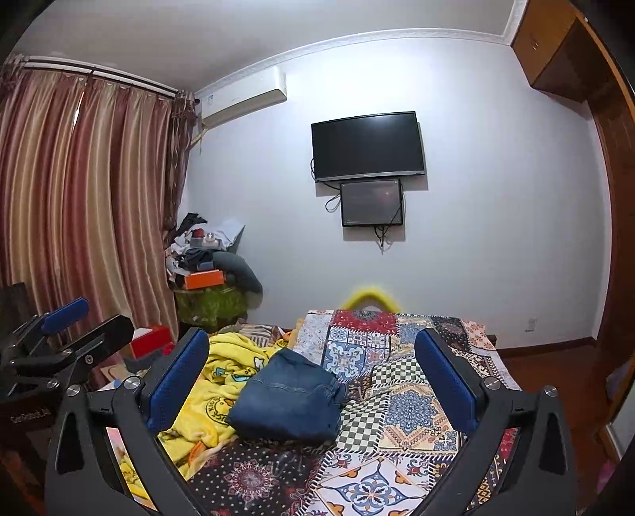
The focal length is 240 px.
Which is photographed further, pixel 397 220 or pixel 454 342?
pixel 397 220

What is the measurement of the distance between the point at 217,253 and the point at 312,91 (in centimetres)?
134.6

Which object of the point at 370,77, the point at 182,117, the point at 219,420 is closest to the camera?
the point at 219,420

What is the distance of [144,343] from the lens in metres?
0.87

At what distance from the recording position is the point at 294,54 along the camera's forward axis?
1425mm

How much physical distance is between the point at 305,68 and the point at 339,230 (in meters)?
1.30

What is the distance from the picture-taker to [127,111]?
1.21 metres

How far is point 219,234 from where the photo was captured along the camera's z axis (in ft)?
5.48

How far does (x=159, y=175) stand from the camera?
62.81 inches

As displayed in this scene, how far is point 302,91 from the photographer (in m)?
1.48

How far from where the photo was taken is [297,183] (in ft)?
5.27

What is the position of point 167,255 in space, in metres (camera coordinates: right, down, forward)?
(-1.088, -0.059, 1.625)

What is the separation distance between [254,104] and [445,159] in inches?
56.39

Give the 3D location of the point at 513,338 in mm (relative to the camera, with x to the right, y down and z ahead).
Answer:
(1422, 528, 1218)

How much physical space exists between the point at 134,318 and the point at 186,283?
0.49m

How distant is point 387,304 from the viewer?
4.973 ft

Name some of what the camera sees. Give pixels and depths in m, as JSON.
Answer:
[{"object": "patchwork bed", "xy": [417, 401], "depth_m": 0.434}]
